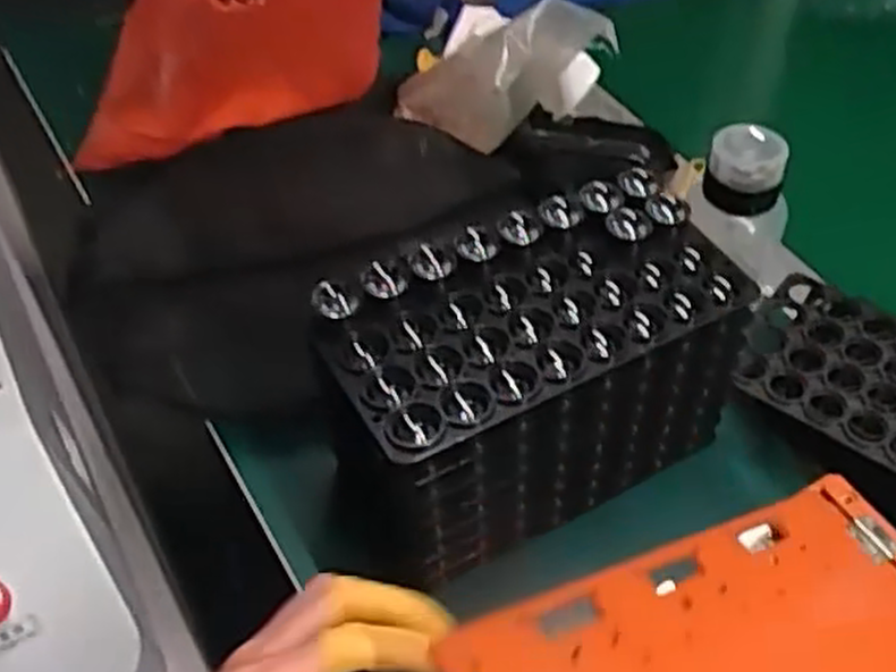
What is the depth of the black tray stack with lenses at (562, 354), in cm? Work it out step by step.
Endpoints: (342, 478), (757, 288)
Physical size: about 22.9 cm
Size in the image = sqrt((757 - 342)^2 + (478 - 288)^2) = 456 px
Focal length: about 910 px
Distance = focal length * physical size / size in the image = 910 * 22.9 / 456 = 45.7 cm
